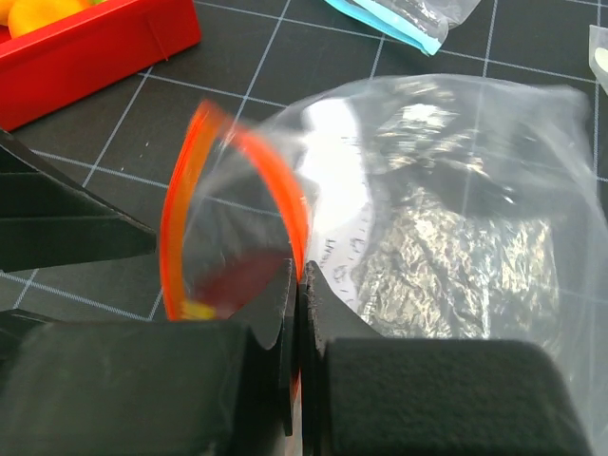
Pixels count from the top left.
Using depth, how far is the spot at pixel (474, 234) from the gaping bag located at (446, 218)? 2.3 centimetres
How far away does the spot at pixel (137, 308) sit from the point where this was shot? 28.0 centimetres
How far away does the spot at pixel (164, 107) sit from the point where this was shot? 34.8 centimetres
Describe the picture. Dark gripper fingers hold the orange-edged opening of a clear plastic bag over a black surface with a pale grid, with a red container at the top left and other clear plastic items near the top.
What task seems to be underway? Handling a clear plastic bag
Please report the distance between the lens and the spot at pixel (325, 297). 10.4 centimetres
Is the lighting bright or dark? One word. Bright
